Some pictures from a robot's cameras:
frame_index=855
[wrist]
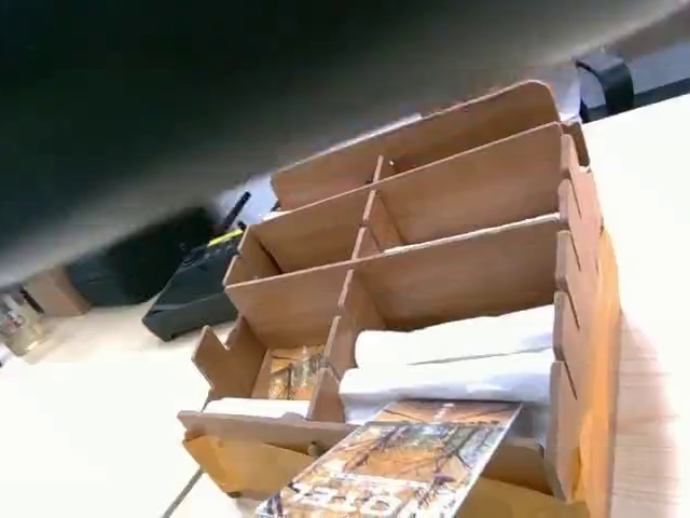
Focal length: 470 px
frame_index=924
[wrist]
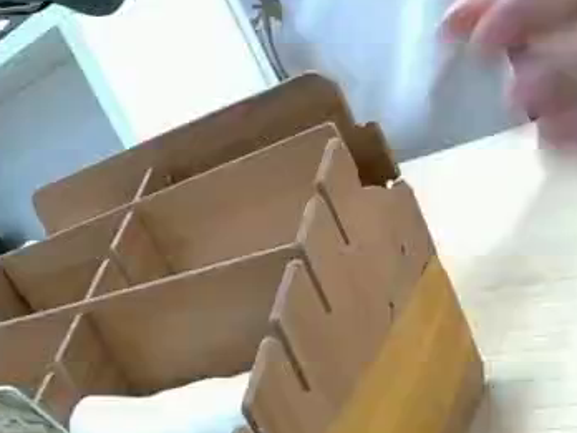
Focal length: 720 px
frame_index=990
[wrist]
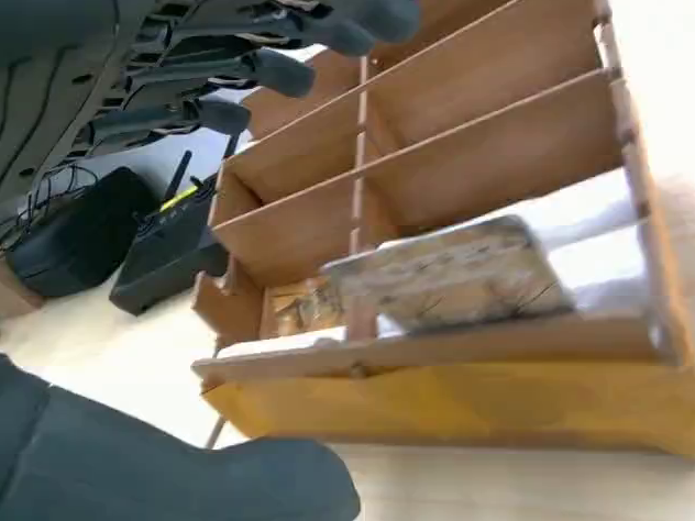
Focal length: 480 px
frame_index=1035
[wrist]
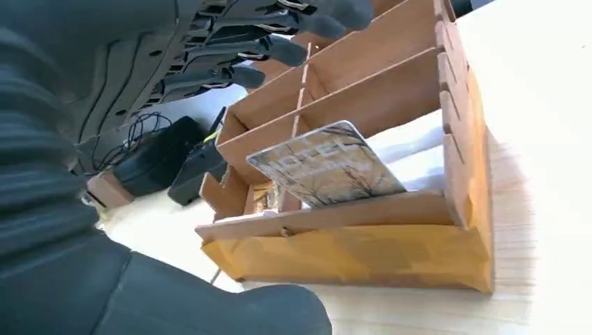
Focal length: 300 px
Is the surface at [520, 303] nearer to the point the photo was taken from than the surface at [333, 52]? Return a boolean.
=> true
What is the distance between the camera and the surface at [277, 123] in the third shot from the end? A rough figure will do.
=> 27 cm
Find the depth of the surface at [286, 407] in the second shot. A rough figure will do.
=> 18 cm
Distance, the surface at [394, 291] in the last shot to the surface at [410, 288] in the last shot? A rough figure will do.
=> 1 cm
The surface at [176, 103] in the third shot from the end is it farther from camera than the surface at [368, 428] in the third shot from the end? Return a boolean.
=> true
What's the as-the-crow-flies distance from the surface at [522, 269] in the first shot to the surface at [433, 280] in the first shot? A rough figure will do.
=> 4 cm
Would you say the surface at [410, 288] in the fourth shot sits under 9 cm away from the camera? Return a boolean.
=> false
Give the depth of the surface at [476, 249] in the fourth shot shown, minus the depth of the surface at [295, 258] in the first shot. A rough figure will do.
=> -16 cm
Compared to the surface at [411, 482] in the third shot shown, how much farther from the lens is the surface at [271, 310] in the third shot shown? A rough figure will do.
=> 7 cm
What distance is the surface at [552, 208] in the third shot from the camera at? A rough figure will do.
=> 16 cm
